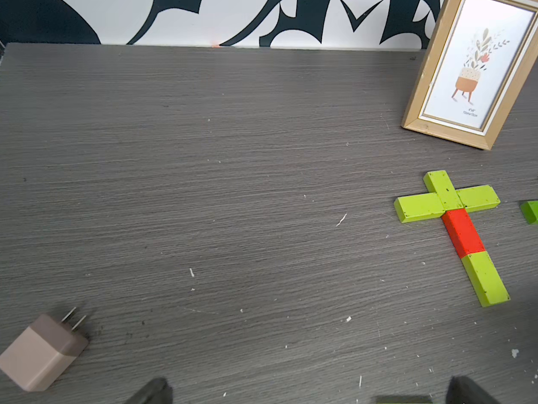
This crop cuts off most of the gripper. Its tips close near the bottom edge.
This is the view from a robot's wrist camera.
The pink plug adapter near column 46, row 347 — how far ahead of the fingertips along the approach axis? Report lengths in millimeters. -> 114 millimeters
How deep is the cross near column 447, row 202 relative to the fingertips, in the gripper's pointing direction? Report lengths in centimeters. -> 29.4 centimeters
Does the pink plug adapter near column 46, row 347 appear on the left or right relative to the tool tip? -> Left
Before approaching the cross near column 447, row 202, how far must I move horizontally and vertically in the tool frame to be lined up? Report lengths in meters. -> Right 0.189 meters; down 0.050 meters
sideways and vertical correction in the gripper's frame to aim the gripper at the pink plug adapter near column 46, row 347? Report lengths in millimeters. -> Left 218 millimeters; down 102 millimeters
